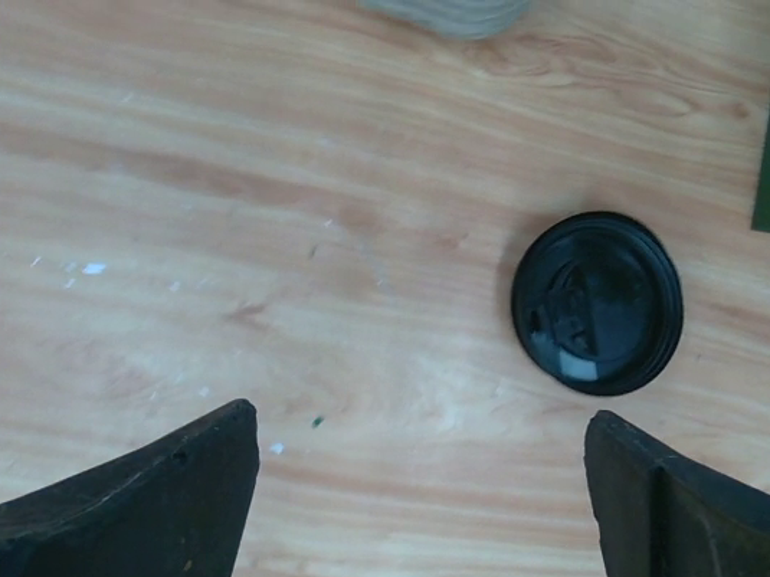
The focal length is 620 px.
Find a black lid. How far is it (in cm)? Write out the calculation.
Location: (596, 302)
Edge pixels: (597, 212), (597, 394)
Span in the image = 394 - 212 = 182 px
Real span ≈ 9.4 cm
Depth = focal length · real span / span in the image = 620 · 9.4 / 182 = 32.0 cm
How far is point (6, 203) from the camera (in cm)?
29.1
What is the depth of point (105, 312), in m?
0.303
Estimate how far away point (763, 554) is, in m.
0.064
